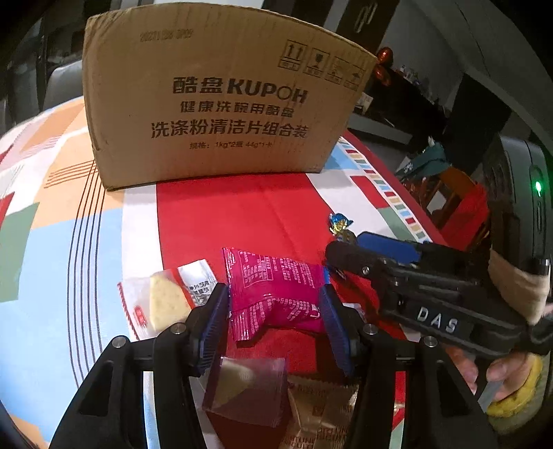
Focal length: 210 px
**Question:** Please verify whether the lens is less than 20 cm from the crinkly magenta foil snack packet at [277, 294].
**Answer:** Yes

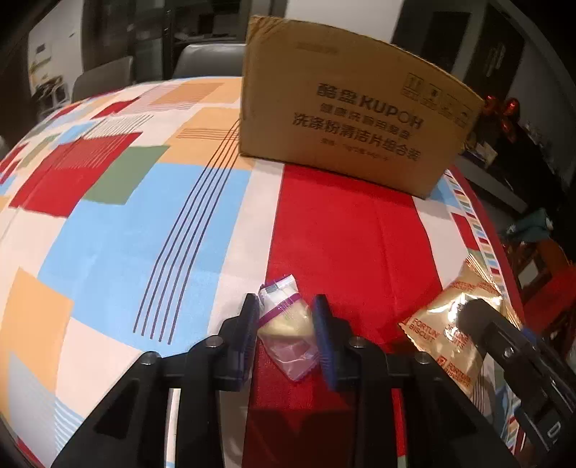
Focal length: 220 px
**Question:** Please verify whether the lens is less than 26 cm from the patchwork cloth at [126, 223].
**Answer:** Yes

